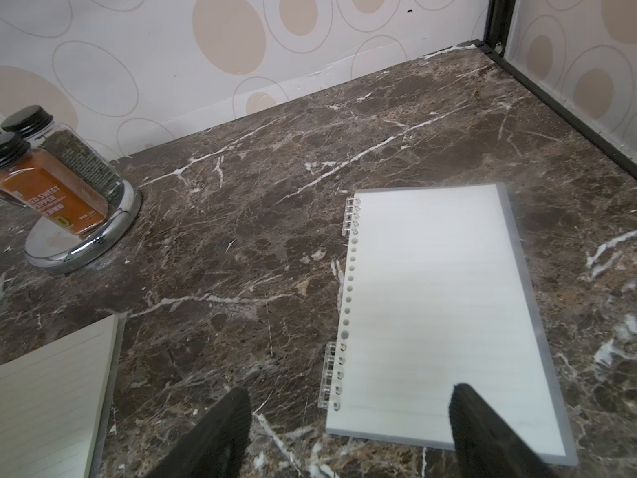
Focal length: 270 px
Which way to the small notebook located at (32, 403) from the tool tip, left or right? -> Left, I think.
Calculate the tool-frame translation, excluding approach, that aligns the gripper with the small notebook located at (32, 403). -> Go 29.3 cm to the left and 14.7 cm down.
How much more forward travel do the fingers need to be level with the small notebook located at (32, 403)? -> It's 9.8 cm.
